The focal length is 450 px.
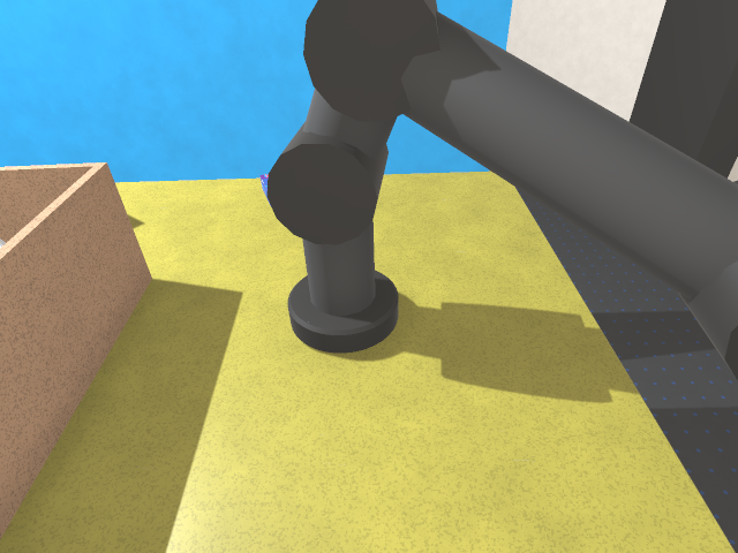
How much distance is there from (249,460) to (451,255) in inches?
15.39

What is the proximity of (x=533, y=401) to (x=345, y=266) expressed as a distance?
22.9 cm

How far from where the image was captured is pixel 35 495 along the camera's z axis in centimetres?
38.4

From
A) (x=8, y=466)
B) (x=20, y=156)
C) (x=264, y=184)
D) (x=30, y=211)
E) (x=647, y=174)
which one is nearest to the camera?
(x=647, y=174)

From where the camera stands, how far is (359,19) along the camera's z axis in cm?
31.6

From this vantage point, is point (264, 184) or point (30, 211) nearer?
point (30, 211)

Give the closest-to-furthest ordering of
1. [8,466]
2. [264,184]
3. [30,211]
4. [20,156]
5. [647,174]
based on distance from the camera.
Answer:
1. [647,174]
2. [8,466]
3. [30,211]
4. [264,184]
5. [20,156]

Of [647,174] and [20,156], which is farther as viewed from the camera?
[20,156]

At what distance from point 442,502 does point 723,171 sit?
210.7 centimetres

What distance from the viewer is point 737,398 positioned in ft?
4.575

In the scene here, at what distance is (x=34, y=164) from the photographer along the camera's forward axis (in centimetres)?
104.3

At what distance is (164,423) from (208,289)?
0.693 feet

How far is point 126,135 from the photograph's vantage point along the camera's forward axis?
39.52 inches

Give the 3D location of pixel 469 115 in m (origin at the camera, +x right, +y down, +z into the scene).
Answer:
(0.071, -0.114, 0.321)

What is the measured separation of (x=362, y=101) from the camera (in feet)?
1.144

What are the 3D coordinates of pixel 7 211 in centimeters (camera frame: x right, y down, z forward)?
(-44.1, -7.9, 55.4)

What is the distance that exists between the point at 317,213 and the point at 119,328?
1.010ft

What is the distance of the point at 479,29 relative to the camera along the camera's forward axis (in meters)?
0.882

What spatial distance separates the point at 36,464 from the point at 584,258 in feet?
6.760

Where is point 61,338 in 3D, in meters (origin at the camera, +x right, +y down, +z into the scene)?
(-0.297, 0.060, 0.439)

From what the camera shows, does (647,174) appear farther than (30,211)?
No

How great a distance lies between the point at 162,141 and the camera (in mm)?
1012

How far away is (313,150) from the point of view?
377 millimetres
